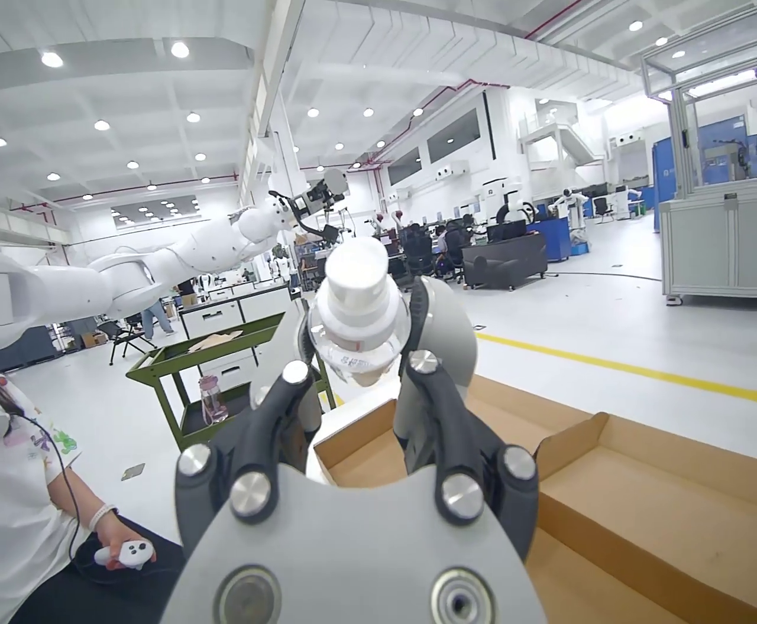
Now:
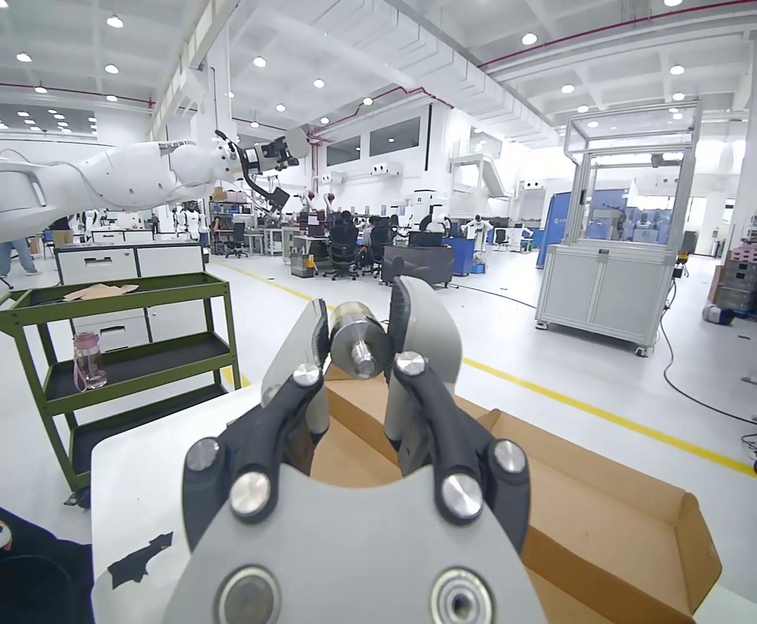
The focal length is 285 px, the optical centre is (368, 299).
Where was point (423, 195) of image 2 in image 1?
[494, 186]
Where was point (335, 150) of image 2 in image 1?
[396, 168]
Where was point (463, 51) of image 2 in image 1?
[505, 29]
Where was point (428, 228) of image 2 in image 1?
[507, 218]
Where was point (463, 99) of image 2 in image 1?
[518, 75]
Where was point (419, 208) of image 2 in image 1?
[492, 200]
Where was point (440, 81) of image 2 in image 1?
[488, 67]
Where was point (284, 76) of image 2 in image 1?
[338, 117]
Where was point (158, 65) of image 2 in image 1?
[234, 142]
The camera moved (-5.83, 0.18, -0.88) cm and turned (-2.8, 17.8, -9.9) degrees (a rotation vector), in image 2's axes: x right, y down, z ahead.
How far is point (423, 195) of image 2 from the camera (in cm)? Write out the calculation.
In image 1: (494, 186)
Lens distortion: small
With the camera's turn undone = (494, 186) rotated by (2.8, -17.8, 9.9) degrees = (417, 195)
Shift in x = 417 - 423 = -6 px, too small to triangulate
Depth by eye ≈ 428.5 cm
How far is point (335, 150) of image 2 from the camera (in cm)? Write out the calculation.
In image 1: (396, 168)
Lens distortion: small
With the camera's turn undone = (396, 168) rotated by (2.8, -17.8, 9.9) degrees = (331, 149)
Shift in x = 331 - 335 = -4 px, too small to triangulate
Depth by eye ≈ 690.9 cm
